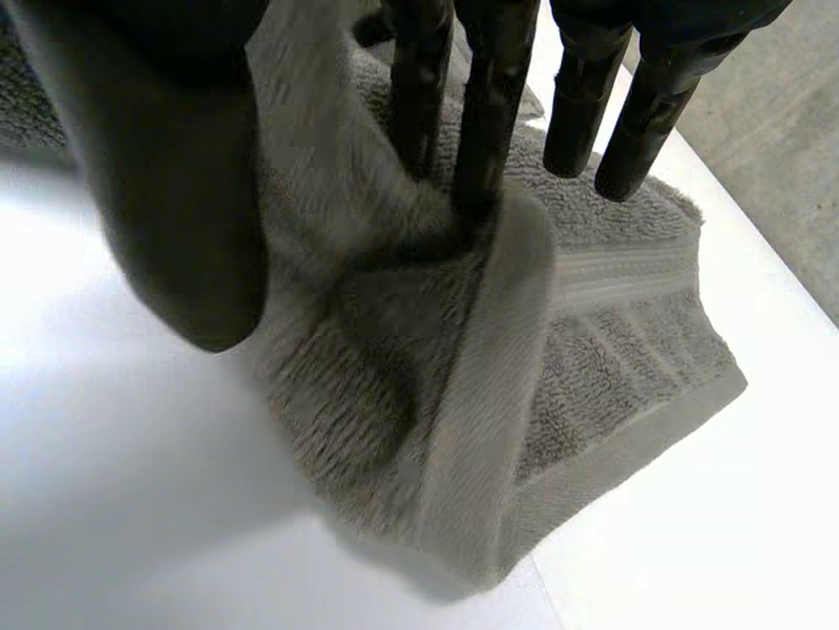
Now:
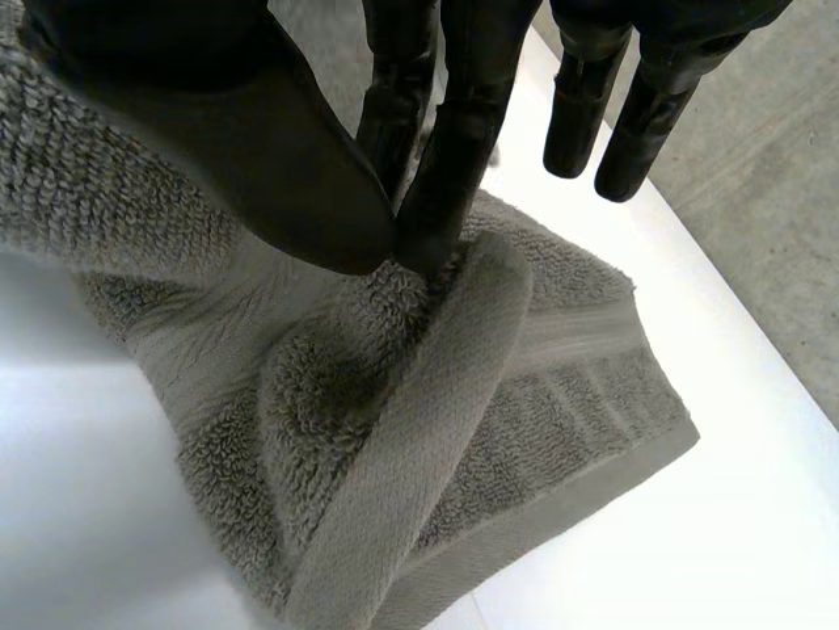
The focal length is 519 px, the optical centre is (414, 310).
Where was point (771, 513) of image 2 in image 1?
[835, 480]
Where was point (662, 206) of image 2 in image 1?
[697, 163]
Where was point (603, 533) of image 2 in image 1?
[665, 499]
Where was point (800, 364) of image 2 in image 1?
out of view
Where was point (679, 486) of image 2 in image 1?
[739, 450]
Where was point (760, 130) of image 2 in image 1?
[807, 76]
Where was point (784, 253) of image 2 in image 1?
[833, 208]
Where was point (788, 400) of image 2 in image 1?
out of view
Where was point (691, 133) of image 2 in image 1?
[728, 84]
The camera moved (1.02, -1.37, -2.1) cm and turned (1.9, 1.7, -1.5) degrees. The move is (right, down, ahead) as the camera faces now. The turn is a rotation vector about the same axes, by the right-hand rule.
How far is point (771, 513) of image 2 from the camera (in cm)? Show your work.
Match in image 1: (835, 480)
Lens distortion: small
Corrected for the turn = (835, 480) rotated by (-1.9, -1.7, 1.5) degrees = (810, 506)
Shift in x = 810 - 771 = 39 px
Pixels from centre = 810 - 414 = 396 px
Depth = (focal length · move right - pixels from centre · move ahead) / shift = (519 · 1.02 - 396 · (-2.1)) / 39 = (529.38 - (-831.6)) / 39 = 1360.98 / 39 = 34.9 cm
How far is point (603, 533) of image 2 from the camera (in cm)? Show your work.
Match in image 1: (665, 499)
Lens distortion: small
Corrected for the turn = (665, 499) rotated by (-1.9, -1.7, 1.5) degrees = (644, 522)
Shift in x = 644 - 603 = 41 px
Pixels from centre = 644 - 414 = 230 px
Depth = (focal length · move right - pixels from centre · move ahead) / shift = (519 · 1.02 - 230 · (-2.1)) / 41 = (529.38 - (-483)) / 41 = 1012.38 / 41 = 24.7 cm
